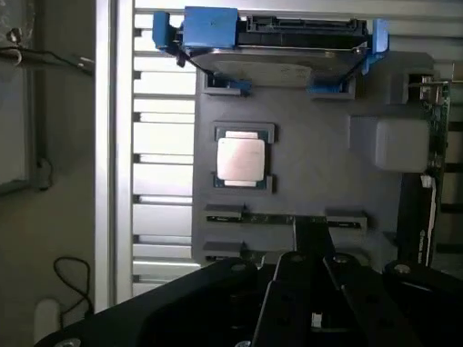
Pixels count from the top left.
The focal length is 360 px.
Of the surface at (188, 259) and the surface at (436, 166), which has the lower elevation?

It's the surface at (188, 259).

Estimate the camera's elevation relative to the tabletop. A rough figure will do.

The camera is at 0.34 m.

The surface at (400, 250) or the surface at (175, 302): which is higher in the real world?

It's the surface at (175, 302).

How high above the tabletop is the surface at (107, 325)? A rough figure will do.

Its height is 0.27 m.

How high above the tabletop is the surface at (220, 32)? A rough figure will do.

It's 0.16 m up.

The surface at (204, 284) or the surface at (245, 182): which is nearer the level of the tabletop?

It's the surface at (245, 182).

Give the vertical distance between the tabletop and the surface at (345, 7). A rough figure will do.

Its height is 0.00 m.

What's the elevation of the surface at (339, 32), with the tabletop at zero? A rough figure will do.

Its height is 0.16 m.

